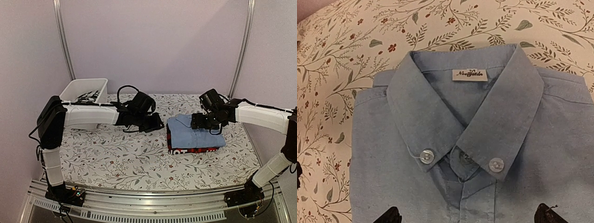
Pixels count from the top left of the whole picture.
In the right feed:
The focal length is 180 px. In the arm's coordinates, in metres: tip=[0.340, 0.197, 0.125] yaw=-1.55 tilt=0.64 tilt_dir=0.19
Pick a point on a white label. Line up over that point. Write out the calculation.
White label: pixel (471, 74)
Going straight down, the gripper lands at: (475, 197)
Gap right in the picture ≈ 0.000 m
Gap up in the picture ≈ 0.111 m
Picture right, in the arm's axes = (cos(yaw), sin(yaw)) = (cos(-1.55), sin(-1.55)) = (0.021, -1.000)
Picture up, in the arm's axes = (-sin(yaw), cos(yaw)) = (1.000, 0.021)
Move = gap right · picture right + gap up · picture up = 0.000 · (0.021, -1.000) + 0.111 · (1.000, 0.021) = (0.111, 0.002) m
Target = tip + move = (0.340, 0.197) + (0.111, 0.002) = (0.451, 0.199) m
Distance to move = √(0.111² + 0.002²) = 0.111 m
Lined up before moving (within 0.02 m)? 0.111 ≥ 0.02, so no
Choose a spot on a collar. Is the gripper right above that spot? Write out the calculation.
Collar: pixel (465, 104)
Going straight down, the gripper lands at: (475, 197)
Gap right in the picture ≈ -0.006 m
Gap up in the picture ≈ 0.080 m
Picture right, in the arm's axes = (cos(yaw), sin(yaw)) = (cos(-1.55), sin(-1.55)) = (0.021, -1.000)
Picture up, in the arm's axes = (-sin(yaw), cos(yaw)) = (1.000, 0.021)
Move = gap right · picture right + gap up · picture up = -0.006 · (0.021, -1.000) + 0.080 · (1.000, 0.021) = (0.080, 0.008) m
Target = tip + move = (0.340, 0.197) + (0.080, 0.008) = (0.420, 0.205) m
Distance to move = √(0.080² + 0.008²) = 0.080 m
Lined up (within 0.02 m)? 0.080 ≥ 0.02, so no
